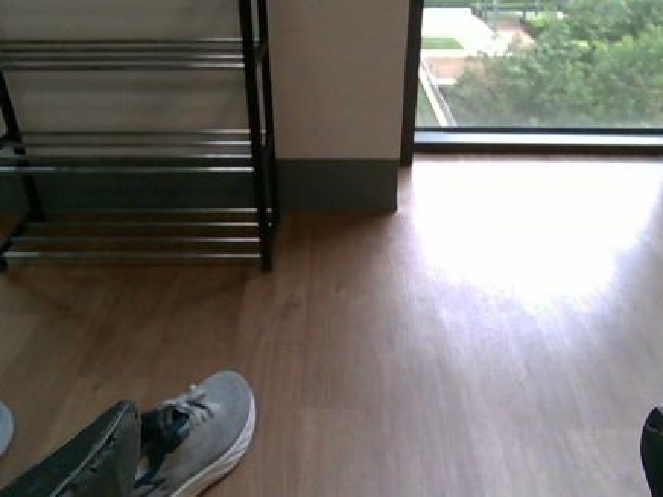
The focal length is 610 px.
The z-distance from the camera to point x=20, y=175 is 124.3 cm.
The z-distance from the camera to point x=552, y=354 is 87.5 cm.
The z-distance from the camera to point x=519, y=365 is 85.4 cm.
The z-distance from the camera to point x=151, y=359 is 86.6 cm.
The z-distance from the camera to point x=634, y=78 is 166.9 cm.
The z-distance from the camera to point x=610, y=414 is 76.9 cm.
